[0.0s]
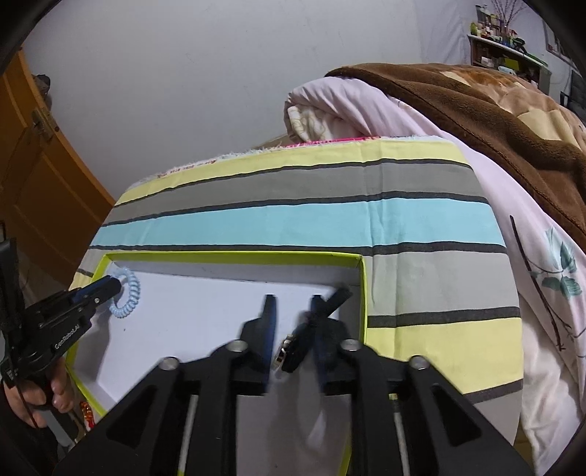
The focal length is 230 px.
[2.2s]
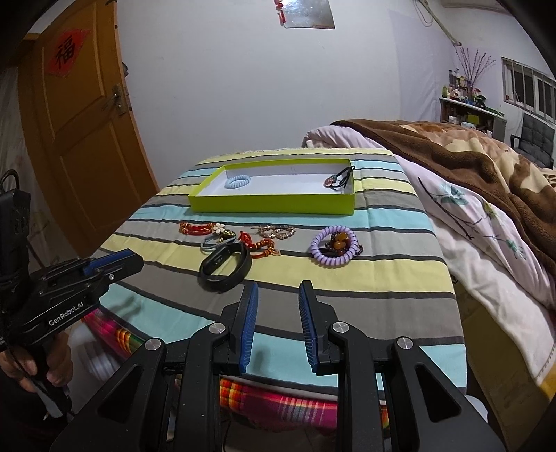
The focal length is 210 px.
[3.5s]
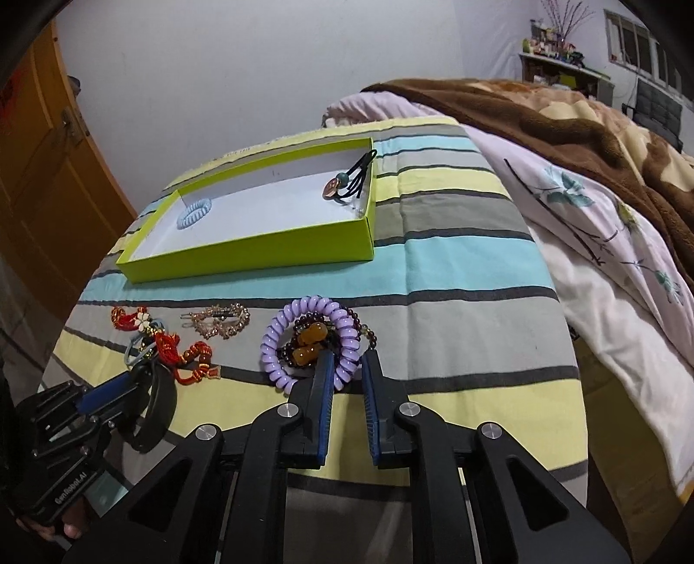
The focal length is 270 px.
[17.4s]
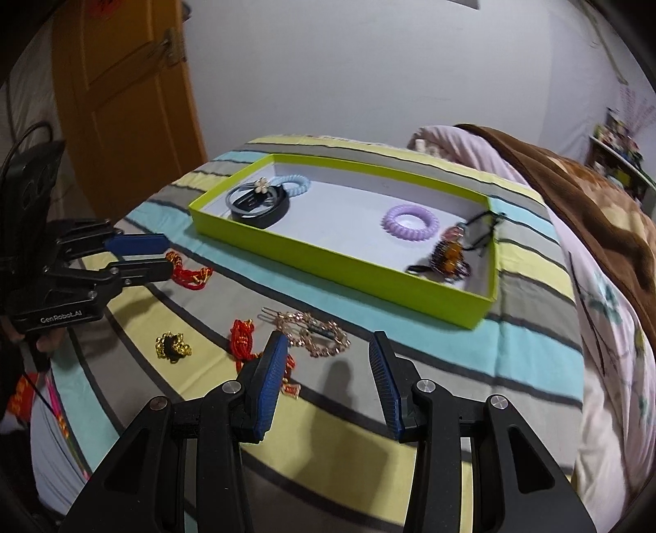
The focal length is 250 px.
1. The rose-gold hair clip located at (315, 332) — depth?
162 mm
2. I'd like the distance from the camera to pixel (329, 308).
175 mm
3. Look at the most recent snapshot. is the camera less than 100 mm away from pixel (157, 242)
No
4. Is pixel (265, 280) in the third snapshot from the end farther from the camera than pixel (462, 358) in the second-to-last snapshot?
Yes
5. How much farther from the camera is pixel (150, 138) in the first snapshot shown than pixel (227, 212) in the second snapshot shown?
583 mm
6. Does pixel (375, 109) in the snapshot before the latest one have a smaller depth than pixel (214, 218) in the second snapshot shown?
No
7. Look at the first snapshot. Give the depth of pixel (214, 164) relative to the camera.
293 mm
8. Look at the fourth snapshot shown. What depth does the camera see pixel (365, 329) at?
162 mm
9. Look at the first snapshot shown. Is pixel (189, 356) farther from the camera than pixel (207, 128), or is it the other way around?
Pixel (207, 128)
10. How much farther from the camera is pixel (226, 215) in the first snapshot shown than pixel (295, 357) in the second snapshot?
67 mm
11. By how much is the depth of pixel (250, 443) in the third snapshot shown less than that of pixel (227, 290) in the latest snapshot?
129 mm
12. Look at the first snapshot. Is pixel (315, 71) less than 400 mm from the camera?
No
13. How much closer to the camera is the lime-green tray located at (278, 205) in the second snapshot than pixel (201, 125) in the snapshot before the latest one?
651 mm
